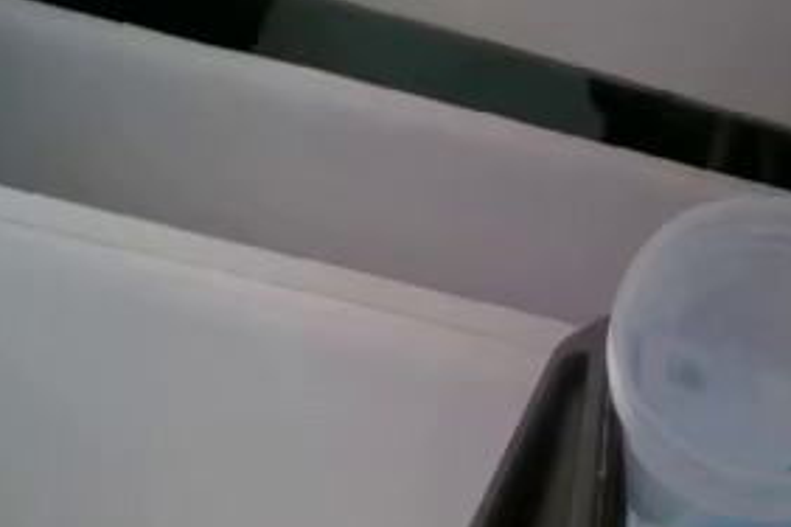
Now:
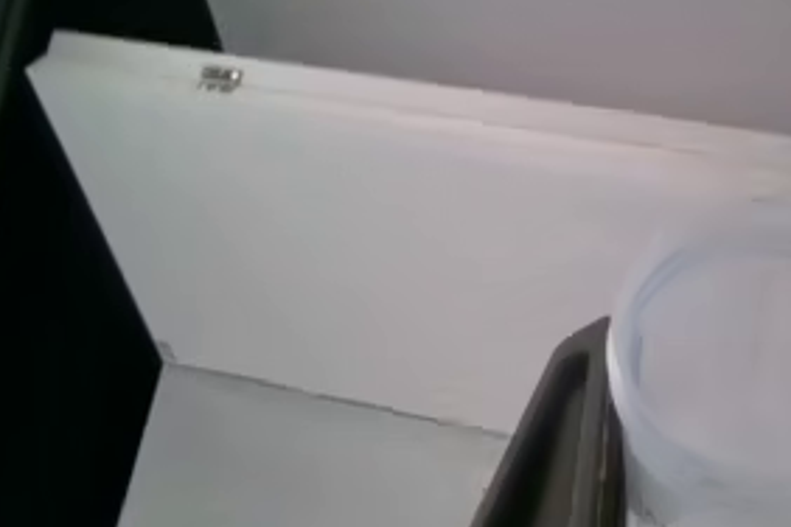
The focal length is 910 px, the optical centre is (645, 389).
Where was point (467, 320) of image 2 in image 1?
[189, 473]
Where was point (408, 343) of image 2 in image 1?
[114, 494]
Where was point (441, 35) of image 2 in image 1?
[188, 175]
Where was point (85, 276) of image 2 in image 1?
out of view
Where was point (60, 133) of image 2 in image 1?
out of view
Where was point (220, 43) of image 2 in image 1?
out of view
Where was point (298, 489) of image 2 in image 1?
out of view
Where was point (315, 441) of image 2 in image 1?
out of view
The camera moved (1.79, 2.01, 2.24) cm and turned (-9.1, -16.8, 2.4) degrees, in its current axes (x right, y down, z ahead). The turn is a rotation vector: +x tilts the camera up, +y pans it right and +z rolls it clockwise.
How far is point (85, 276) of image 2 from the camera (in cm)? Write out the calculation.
Match in image 1: out of view, so can't triangulate
Depth ≈ 210.9 cm
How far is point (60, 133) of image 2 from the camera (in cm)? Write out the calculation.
Match in image 1: out of view, so can't triangulate
Depth ≈ 101.2 cm
